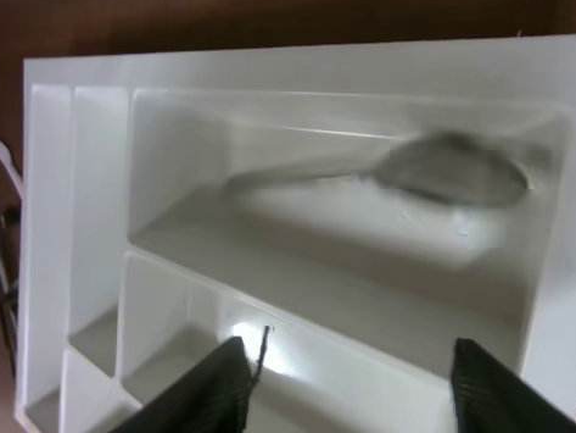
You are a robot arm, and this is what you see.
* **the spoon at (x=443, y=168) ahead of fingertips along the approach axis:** 4.1 in.
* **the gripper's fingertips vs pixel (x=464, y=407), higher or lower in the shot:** Higher.
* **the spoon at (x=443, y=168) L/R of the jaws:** Right.
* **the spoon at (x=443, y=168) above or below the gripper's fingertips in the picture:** Above.
